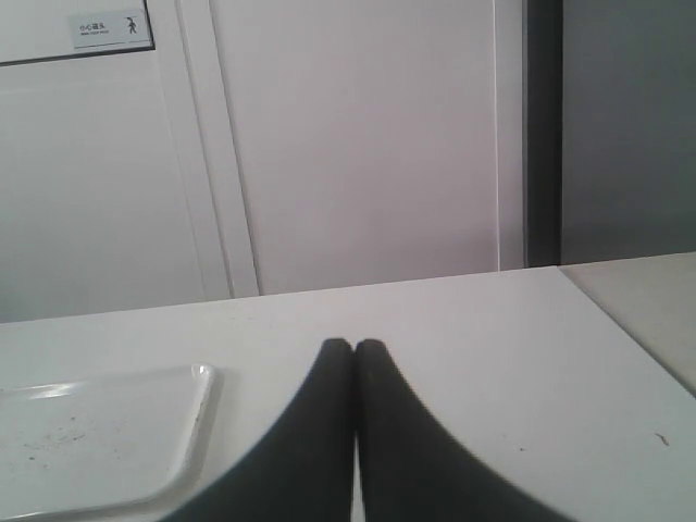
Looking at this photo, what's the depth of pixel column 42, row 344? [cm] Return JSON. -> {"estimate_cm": 64.3}
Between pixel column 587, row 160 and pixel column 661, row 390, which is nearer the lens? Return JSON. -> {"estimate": "pixel column 661, row 390"}
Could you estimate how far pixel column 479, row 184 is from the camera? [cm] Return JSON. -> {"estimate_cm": 81.0}
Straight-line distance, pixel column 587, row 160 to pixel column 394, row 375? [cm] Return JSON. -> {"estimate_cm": 77.5}
